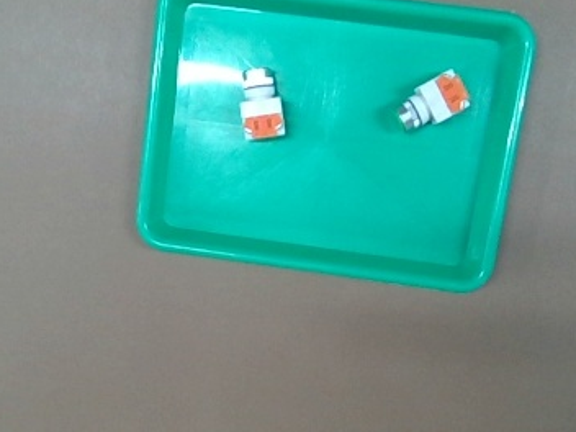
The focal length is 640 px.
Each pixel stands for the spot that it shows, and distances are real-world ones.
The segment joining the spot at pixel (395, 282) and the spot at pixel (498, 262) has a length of 4 in.
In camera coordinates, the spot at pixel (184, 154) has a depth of 24 in.
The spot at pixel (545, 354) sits 25 in from the camera.
